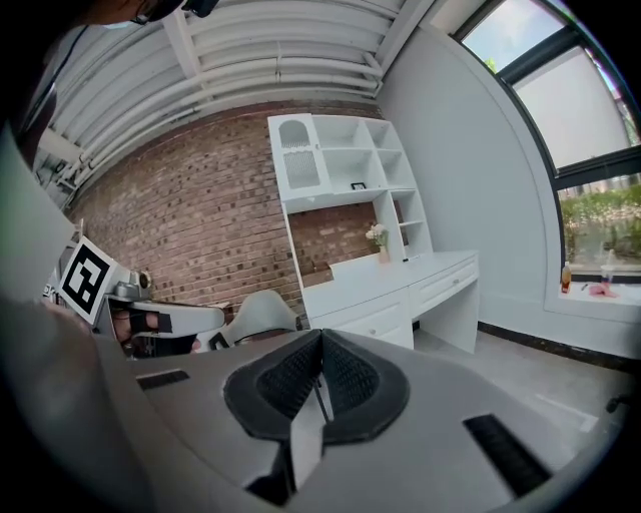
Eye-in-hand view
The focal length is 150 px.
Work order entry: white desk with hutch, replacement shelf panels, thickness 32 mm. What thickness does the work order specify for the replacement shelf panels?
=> The work order specifies a thickness of 32 mm.
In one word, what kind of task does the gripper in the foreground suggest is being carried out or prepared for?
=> Grasping
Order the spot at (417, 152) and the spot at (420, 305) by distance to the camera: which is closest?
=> The spot at (420, 305)
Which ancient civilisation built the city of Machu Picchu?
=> The Inca civilisation
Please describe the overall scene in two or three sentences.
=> A wide-angle view from behind a dark, textured gripper shows a room with a brick wall, a pale wall and a white beamed ceiling. A white desk with shelving above it stands near the centre, holding a vase of pale flowers. A dark-framed window on the right looks out onto greenery, while a chair and a black-and-white square marker are visible on the left.
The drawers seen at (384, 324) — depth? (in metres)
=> Roughly 0.522 m
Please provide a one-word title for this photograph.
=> Workspace
